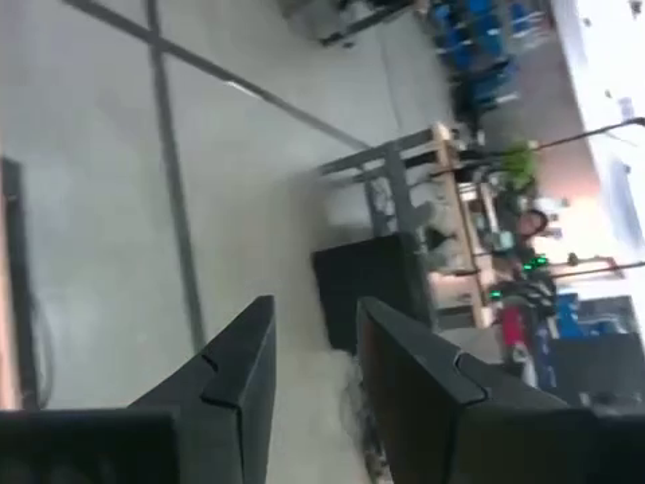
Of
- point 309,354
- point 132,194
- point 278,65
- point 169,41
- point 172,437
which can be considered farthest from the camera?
point 278,65

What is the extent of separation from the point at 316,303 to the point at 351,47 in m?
2.608

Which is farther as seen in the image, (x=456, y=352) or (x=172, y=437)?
(x=456, y=352)

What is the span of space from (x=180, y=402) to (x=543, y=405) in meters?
0.050

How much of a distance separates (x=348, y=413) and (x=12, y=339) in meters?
2.511

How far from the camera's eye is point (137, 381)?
148.8 cm

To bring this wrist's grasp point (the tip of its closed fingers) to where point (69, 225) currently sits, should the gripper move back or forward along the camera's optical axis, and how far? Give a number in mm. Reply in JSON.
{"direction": "forward", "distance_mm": 1275}

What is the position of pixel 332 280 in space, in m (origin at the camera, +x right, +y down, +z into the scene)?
(0.054, 0.226, 2.615)

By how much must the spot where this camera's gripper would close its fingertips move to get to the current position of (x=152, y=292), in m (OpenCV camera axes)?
(-0.651, 0.175, 1.515)

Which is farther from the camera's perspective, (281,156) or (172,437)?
(281,156)

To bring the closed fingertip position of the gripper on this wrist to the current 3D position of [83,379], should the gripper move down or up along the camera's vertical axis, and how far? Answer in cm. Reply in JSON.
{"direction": "down", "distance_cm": 41.8}

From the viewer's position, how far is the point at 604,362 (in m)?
2.404

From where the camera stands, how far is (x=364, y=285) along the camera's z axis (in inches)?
99.30

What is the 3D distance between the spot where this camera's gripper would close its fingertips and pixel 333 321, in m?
2.536

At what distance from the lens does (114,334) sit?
1.453 meters

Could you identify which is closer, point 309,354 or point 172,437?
point 172,437

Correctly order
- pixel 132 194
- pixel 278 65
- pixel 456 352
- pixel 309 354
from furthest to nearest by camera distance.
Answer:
1. pixel 278 65
2. pixel 309 354
3. pixel 132 194
4. pixel 456 352

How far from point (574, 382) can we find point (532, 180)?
1134mm

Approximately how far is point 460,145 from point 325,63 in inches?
51.28

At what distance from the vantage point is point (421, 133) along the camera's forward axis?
2.813 m

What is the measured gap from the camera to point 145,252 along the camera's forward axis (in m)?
1.639

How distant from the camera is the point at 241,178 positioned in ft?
7.379

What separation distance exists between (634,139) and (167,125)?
297.7 centimetres

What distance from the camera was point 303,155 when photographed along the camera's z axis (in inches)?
113.13

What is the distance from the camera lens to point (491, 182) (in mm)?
2708

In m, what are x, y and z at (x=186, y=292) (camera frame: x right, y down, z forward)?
(-0.565, 0.208, 1.773)

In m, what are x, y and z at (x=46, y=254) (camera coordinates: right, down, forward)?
(-0.865, 0.040, 1.299)
